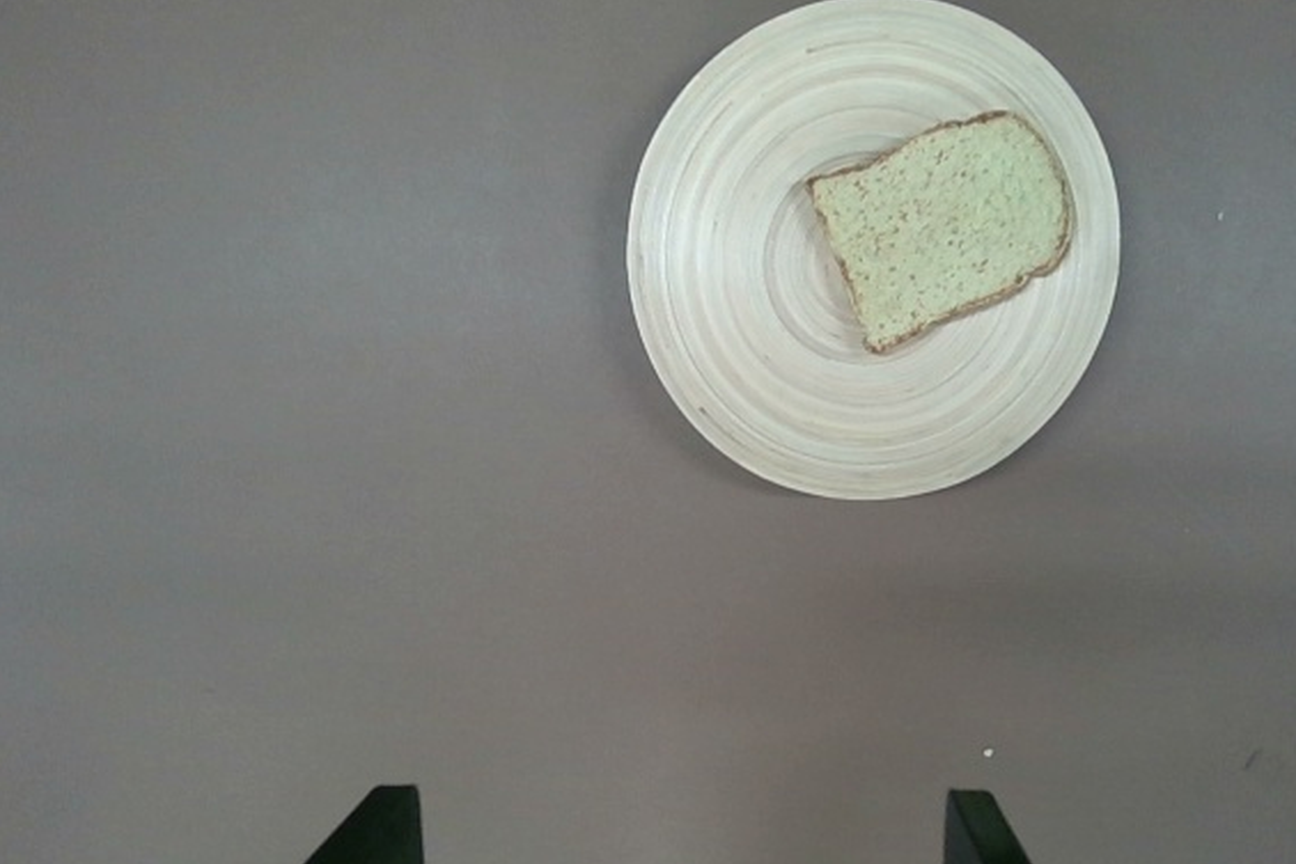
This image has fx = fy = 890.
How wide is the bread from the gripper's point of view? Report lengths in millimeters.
approx. 141 mm
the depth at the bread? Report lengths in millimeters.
approx. 547 mm
